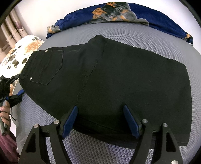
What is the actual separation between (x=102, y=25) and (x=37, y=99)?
398mm

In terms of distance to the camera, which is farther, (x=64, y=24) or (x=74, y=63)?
(x=64, y=24)

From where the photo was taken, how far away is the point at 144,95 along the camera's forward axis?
115 mm

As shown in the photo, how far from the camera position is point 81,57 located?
0.181 m

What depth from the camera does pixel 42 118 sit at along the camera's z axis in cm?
14.0

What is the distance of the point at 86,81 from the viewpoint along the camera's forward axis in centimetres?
14.8

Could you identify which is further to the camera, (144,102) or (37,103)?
(37,103)

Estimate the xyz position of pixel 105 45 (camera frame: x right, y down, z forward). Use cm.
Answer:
(1.4, -10.7, 18.8)

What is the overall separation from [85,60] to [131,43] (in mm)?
146

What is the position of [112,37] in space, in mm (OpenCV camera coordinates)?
(40, -162, 225)

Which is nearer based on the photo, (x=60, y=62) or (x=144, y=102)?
(x=144, y=102)

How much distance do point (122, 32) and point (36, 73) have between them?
34.6cm

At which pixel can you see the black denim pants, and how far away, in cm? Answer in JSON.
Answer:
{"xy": [113, 78], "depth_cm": 14.0}

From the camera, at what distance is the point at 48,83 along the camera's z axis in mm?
168

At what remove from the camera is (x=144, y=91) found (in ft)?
0.385

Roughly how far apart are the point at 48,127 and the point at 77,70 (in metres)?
0.130

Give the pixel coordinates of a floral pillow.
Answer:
(21,53)

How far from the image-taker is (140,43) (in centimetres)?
19.2

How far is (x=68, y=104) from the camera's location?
5.20 inches
